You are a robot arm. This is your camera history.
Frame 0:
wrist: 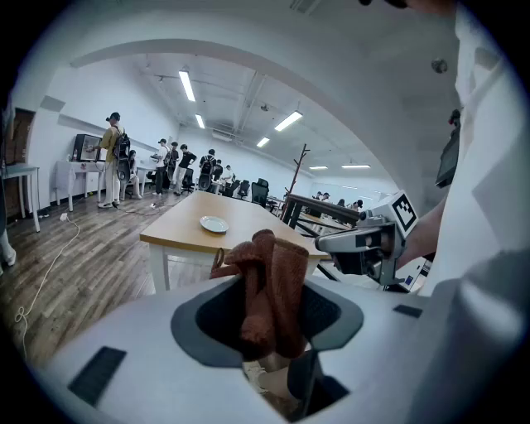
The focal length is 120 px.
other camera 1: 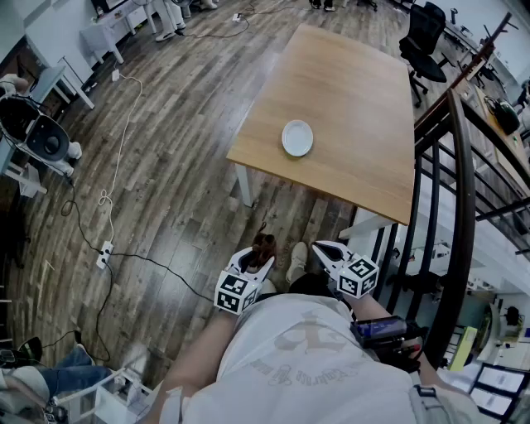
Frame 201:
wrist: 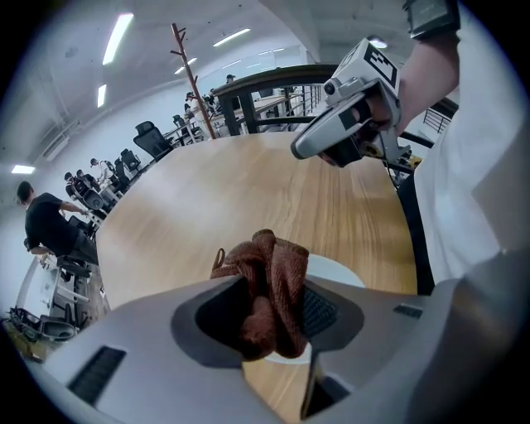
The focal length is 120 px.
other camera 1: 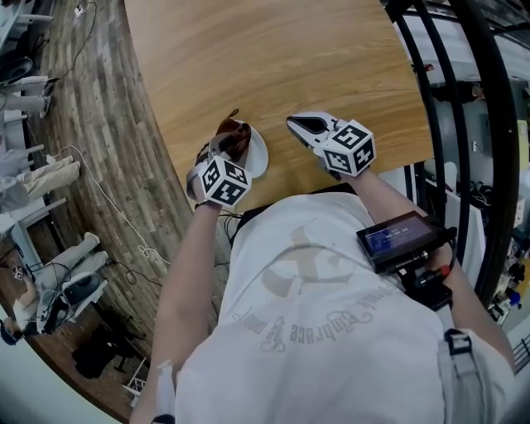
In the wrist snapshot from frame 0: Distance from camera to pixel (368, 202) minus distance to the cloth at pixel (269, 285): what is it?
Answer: about 3.46 m
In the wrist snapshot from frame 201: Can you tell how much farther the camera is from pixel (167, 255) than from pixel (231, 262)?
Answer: about 0.11 m
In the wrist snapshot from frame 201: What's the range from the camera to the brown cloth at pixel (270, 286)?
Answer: about 0.08 m
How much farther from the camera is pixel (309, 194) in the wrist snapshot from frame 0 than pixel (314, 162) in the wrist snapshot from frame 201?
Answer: 4.92 m
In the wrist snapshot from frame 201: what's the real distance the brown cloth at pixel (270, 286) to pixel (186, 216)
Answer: about 0.26 m
